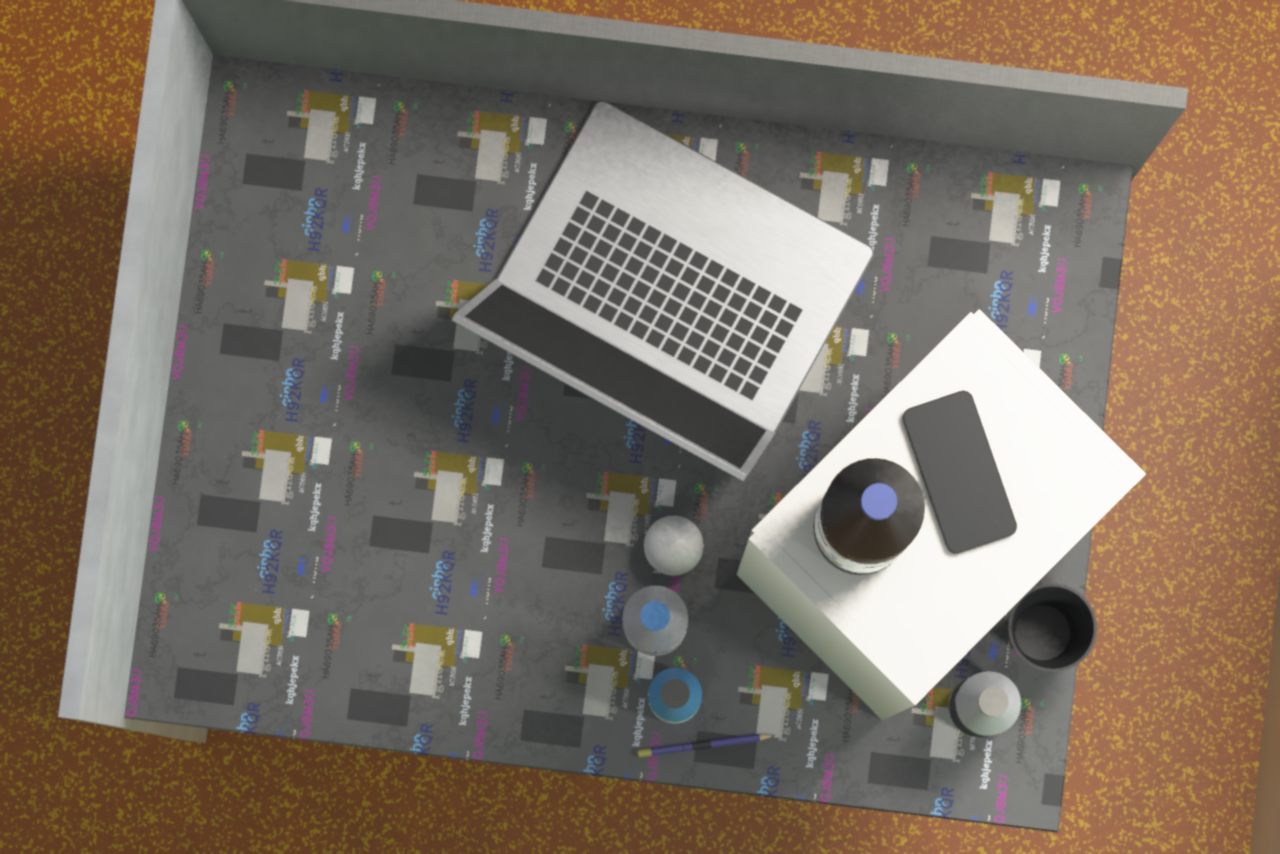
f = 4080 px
Q: Tell me the distance from the viewpoint to the surface at (485, 747). (in metres) Answer in JSON.
A: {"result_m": 4.29}
Q: Camera-to-ball at (673, 545) range in metres? Answer in JSON.
A: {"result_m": 4.25}
Q: Depth comparison between the surface at (901, 829) and the phone at (959, 472): which is farther? Answer in JSON.
A: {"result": "surface at (901, 829)"}
Q: What's the depth to the bottle at (655, 620) in metres? Answer in JSON.
A: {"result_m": 4.13}
